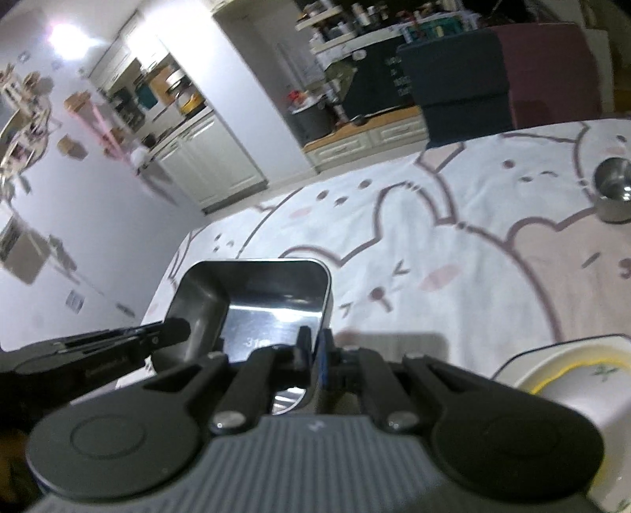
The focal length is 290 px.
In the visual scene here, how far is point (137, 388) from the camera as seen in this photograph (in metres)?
0.061

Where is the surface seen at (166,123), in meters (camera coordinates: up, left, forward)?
(1.521, 1.569, 2.512)

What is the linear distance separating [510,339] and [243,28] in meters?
2.435

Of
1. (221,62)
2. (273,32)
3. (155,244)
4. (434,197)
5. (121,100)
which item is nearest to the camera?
(434,197)

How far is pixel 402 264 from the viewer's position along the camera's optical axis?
0.365 m

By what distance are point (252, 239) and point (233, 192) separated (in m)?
2.240

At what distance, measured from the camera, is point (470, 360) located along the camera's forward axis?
0.820 ft

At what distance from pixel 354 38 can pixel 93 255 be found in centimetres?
189.1

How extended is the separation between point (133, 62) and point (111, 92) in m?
0.507

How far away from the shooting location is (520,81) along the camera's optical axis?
3.654 feet

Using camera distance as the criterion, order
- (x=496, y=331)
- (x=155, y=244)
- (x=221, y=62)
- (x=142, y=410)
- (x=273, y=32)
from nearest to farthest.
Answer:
(x=142, y=410) → (x=496, y=331) → (x=155, y=244) → (x=221, y=62) → (x=273, y=32)

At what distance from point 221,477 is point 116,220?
1.101m

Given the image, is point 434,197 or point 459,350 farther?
point 434,197

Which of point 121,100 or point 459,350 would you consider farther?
point 121,100

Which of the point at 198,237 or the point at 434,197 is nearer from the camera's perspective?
the point at 434,197

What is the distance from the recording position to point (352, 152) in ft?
6.834

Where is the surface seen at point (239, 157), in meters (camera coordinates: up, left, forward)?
(0.934, 0.644, 2.295)

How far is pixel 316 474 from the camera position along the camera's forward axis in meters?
0.041

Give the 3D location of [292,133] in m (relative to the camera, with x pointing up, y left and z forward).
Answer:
(1.007, 0.179, 2.034)

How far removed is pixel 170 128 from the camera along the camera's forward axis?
8.384 ft

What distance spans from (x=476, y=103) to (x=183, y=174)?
2497mm

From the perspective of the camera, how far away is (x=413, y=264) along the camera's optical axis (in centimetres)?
35.5

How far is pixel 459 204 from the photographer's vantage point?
1.239ft
